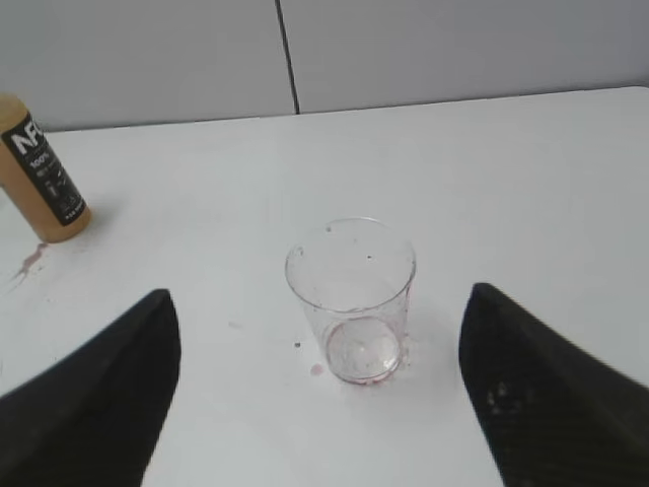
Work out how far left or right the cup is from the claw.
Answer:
right: 0.025 meters
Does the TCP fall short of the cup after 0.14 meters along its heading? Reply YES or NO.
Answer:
YES
